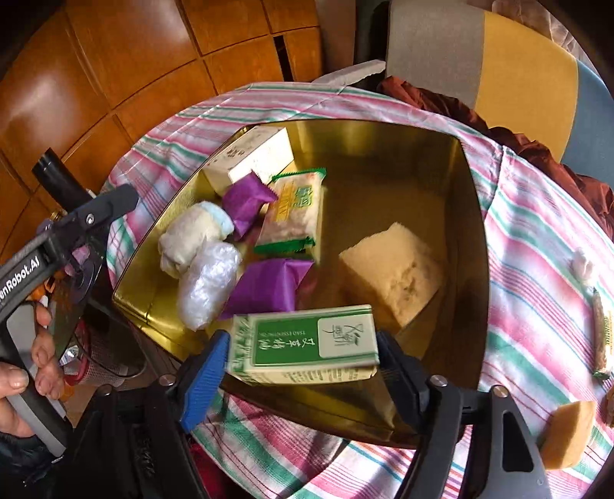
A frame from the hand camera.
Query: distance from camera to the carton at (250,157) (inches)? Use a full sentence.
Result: Looking through the camera, the carton at (250,157) is about 9.0 inches away.
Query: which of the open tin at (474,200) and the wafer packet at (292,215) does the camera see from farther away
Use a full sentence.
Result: Of the pair the open tin at (474,200) and the wafer packet at (292,215), the one farther out is the wafer packet.
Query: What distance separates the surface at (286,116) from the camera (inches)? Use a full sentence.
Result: The z-distance from the camera to the surface at (286,116) is 14.7 inches.
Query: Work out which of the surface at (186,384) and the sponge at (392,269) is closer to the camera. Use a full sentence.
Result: Comparing how far the surface at (186,384) and the sponge at (392,269) are from the camera, the nearer is the surface at (186,384).
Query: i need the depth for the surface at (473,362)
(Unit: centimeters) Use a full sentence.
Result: In camera coordinates, the surface at (473,362) has a depth of 9.8 centimeters.
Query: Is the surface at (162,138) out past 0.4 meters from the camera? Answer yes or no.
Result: Yes
